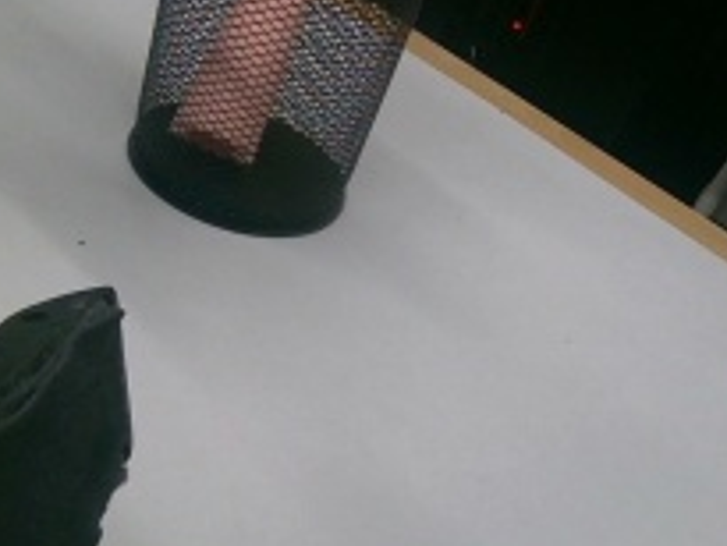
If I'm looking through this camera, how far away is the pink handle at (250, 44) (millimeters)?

approximately 230 millimeters

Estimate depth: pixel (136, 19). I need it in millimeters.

approximately 375 millimeters

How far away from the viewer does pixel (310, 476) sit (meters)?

approximately 0.194 meters

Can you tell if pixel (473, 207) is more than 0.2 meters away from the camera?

yes

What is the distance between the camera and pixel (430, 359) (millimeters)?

approximately 247 millimeters

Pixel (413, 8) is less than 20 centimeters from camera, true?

no

